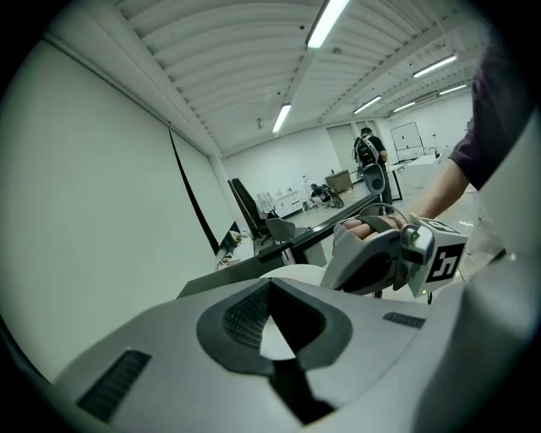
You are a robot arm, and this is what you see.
Operator: Tell me if the point at (194, 244) is farther away than the point at (259, 195). Write 1 for yes and 0 for no.
Robot: 0
Operator: distance from camera to the point at (289, 249)? Roughly is fine. Reply in plain English.
Robot: From the viewpoint of this photo, the point at (289, 249) is 0.4 metres away.
Operator: I'd like the distance from the camera to the point at (166, 129). Roughly is fine. Reply in plain English.
Robot: The distance from the camera to the point at (166, 129) is 1.2 metres.
Operator: Which sits further from the lens, the point at (201, 167) or the point at (239, 161)? Reply in plain English.
Robot: Of the point at (239, 161) and the point at (201, 167), the more remote from the camera is the point at (239, 161).
Operator: Given 6 metres, is the point at (311, 139) nearer the camera than that? Write 1 for yes and 0 for no.
Robot: 1
Operator: Not the pixel distance, the real one: how far is the point at (311, 139) from the point at (166, 129)? Roughly is fine. Reply in plain English.
Robot: The distance separating the point at (311, 139) and the point at (166, 129) is roughly 4.8 metres.
